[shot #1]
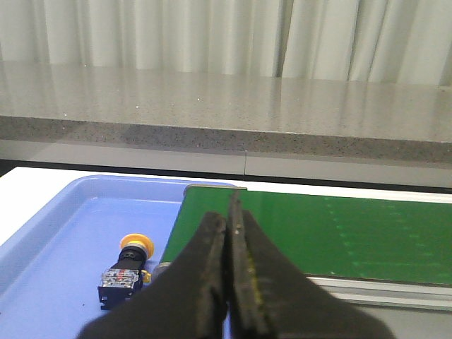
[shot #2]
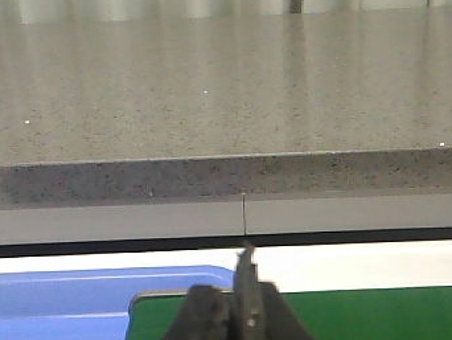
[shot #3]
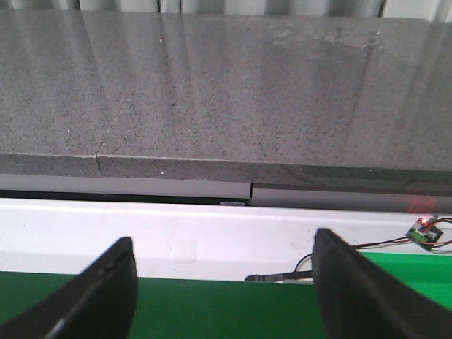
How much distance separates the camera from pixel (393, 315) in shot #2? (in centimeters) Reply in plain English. 40.1 cm.
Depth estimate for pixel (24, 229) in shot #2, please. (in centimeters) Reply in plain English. Roughly 61.0 cm from the viewpoint.
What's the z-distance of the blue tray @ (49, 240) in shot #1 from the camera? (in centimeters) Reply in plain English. 43.0 cm.
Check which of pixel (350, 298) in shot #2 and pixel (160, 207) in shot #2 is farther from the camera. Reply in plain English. That would be pixel (160, 207) in shot #2.
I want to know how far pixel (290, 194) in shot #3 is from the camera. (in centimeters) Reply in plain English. It's about 55.6 cm away.
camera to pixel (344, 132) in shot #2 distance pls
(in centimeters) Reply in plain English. Roughly 62.7 cm from the viewpoint.
